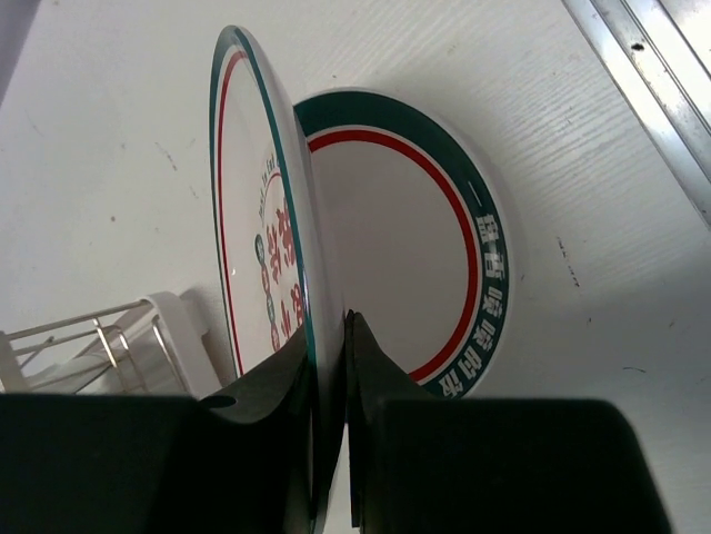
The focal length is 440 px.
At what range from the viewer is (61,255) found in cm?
48.9

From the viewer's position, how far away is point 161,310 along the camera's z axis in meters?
0.338

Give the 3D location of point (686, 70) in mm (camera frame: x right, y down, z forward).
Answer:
(132, -81, 172)

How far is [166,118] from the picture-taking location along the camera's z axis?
0.348m

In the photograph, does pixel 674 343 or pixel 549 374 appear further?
pixel 549 374

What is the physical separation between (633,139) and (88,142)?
449 mm

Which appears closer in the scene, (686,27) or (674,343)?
(686,27)

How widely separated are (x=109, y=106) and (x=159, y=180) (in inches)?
3.61

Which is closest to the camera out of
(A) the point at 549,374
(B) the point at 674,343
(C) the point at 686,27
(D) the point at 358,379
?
(D) the point at 358,379

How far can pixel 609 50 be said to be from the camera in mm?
184

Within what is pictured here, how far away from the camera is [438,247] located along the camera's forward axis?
0.231 meters

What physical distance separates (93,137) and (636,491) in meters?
0.487

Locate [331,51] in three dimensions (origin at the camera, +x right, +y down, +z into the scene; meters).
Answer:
(-0.014, -0.131, 0.256)

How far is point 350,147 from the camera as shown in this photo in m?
0.242

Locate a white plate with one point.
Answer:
[261,223]

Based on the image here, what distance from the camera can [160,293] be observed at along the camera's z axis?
350 mm

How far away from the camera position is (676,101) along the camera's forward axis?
0.575ft

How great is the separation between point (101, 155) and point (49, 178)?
0.116 metres
